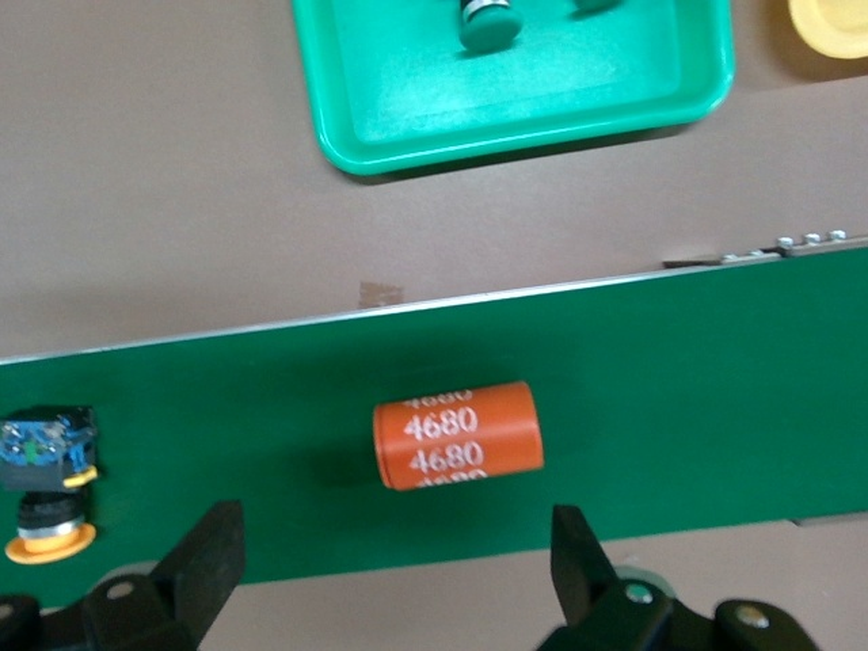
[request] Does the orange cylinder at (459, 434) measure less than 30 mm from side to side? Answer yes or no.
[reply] No.
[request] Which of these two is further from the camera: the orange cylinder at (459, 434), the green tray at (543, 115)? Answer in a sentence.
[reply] The green tray is the farther one.
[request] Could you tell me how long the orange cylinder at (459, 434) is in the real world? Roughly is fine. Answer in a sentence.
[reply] It comes to about 76 mm.
